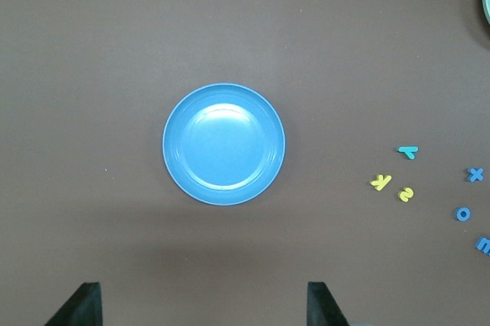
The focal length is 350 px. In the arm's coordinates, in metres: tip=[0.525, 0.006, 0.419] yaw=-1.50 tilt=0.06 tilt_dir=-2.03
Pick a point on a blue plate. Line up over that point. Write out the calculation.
Blue plate: pixel (223, 136)
Where the gripper would land: (208, 166)
Offset right in the image: about 0.026 m
Offset up in the image: about 0.048 m
Image right, in the arm's axes = (cos(yaw), sin(yaw)) = (cos(-1.50), sin(-1.50)) = (0.071, -0.997)
Image up, in the arm's axes = (-sin(yaw), cos(yaw)) = (0.997, 0.071)
Move = offset right * image right + offset up * image up = 0.026 * (0.071, -0.997) + 0.048 * (0.997, 0.071) = (0.050, -0.023) m
Goal = tip + move = (0.525, 0.006) + (0.050, -0.023) = (0.575, -0.017) m
Distance to move = sqrt(0.050^2 + (-0.023)^2) = 0.055 m
Already lined up (within 0.02 m)? 0.055 >= 0.02, so no
